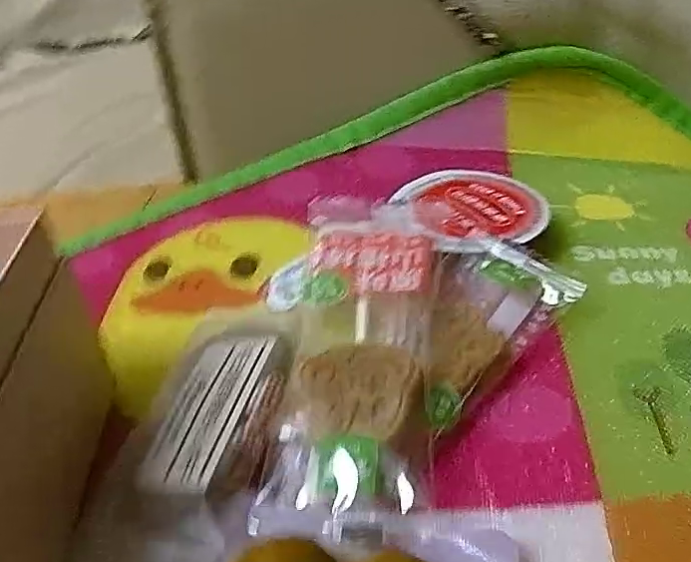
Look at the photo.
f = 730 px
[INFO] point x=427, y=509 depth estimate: 17.9 centimeters
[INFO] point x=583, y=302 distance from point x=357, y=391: 9.6 centimeters
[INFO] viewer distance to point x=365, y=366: 20.0 centimeters
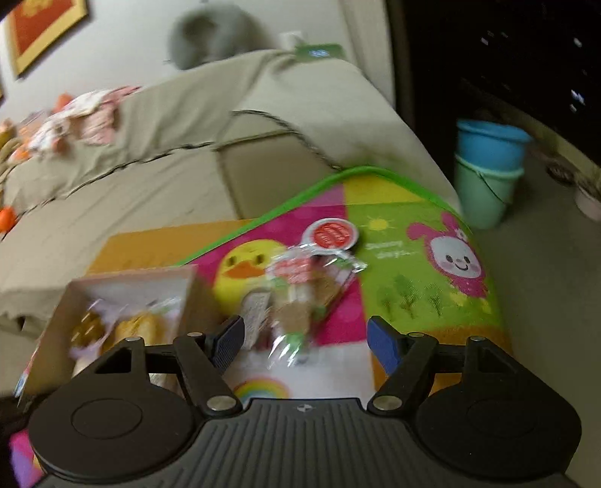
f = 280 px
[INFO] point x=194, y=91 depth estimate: 80.6 centimeters
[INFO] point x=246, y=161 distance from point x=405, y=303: 25.0 centimeters
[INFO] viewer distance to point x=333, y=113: 31.7 centimeters
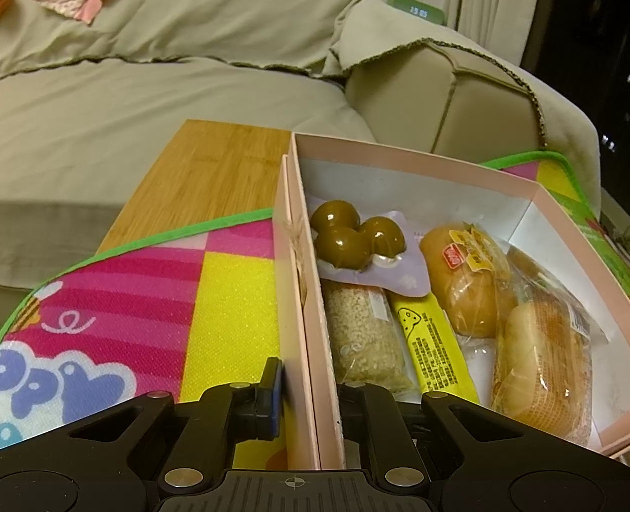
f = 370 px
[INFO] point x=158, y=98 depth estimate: 56.4 centimeters
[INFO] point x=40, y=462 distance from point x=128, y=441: 2.0 centimeters
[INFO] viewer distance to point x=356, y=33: 66.8 centimeters
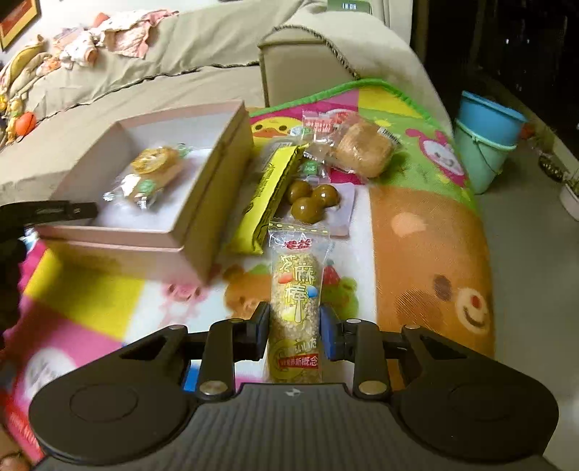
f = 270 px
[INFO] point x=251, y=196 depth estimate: 26.9 centimeters
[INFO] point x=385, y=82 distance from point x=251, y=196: 28.8 centimeters
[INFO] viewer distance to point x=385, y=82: 35.0 centimeters
